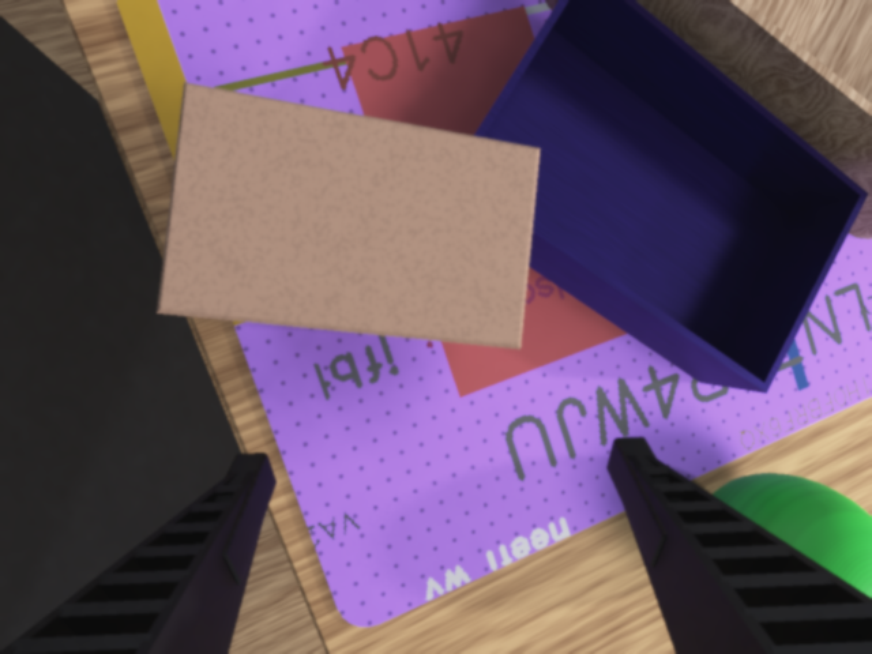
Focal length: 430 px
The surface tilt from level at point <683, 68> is 90°.
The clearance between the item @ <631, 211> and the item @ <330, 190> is 0.5 in.
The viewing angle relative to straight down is 10°.
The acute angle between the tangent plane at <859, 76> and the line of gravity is 90°.
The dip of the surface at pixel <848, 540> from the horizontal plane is 37°.
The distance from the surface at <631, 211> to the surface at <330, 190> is 6.4 in.
